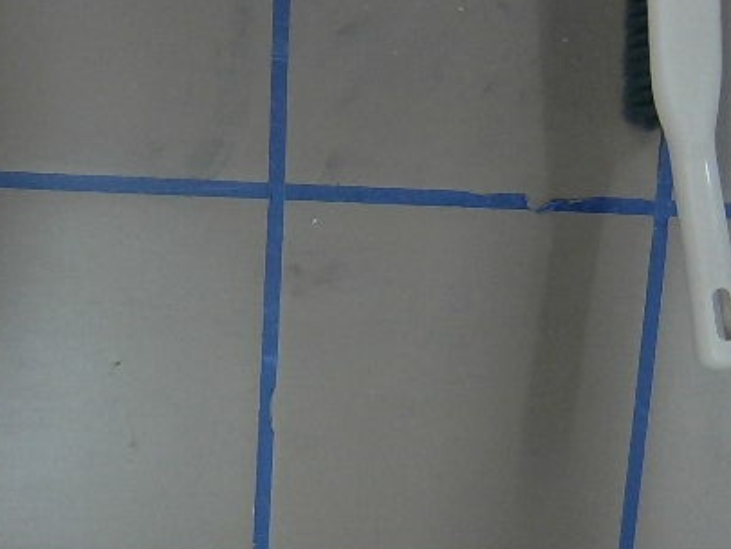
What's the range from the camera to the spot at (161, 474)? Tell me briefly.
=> I'd say 51.8 centimeters.
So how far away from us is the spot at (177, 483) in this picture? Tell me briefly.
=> Looks like 51.9 centimeters.
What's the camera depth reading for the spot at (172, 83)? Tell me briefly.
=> Roughly 49.0 centimeters from the viewpoint.
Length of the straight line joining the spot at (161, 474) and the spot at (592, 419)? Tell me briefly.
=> 27.6 centimeters or so.
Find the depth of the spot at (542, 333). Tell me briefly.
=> Estimated at 52.6 centimeters.
